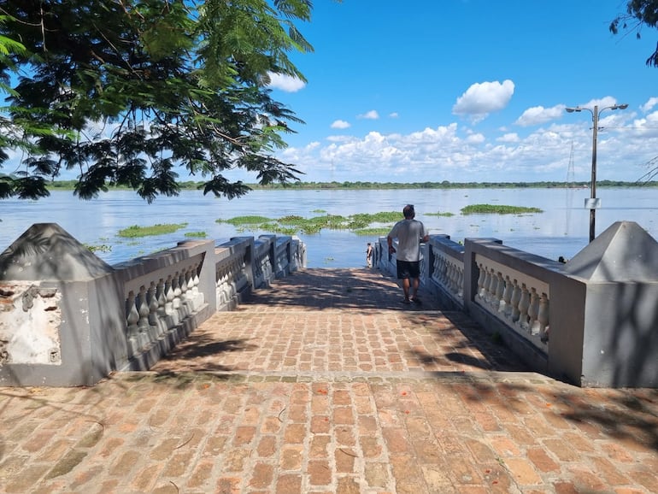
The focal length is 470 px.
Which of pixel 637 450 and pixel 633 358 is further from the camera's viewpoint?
pixel 633 358

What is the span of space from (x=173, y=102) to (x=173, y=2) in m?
1.33

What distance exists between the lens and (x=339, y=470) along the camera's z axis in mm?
2715

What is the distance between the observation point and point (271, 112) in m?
6.81

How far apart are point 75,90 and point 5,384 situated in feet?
9.08

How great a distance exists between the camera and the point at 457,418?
3.33 m

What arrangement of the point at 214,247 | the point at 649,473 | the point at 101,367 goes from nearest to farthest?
the point at 649,473 < the point at 101,367 < the point at 214,247

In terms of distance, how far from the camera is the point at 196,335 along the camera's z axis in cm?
621

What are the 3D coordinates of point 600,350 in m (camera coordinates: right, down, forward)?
(2.17, 0.83, 3.75)

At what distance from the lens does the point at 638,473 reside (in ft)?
8.77

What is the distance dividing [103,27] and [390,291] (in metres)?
7.62

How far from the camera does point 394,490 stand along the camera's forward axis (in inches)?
100

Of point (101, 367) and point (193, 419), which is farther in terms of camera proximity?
point (101, 367)

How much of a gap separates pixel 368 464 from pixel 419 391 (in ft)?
3.66

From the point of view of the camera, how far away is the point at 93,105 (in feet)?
14.0

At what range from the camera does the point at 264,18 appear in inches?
128

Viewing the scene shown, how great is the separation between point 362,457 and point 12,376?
10.1 ft

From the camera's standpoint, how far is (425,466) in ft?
9.05

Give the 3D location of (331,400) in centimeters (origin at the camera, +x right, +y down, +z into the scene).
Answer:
(2, 119, 363)

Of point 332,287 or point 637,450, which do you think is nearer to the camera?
point 637,450

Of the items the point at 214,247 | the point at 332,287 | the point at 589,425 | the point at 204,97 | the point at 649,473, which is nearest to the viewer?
the point at 649,473

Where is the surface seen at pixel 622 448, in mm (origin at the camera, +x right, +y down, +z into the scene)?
(1844, 1264, 2945)

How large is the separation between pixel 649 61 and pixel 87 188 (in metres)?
9.68
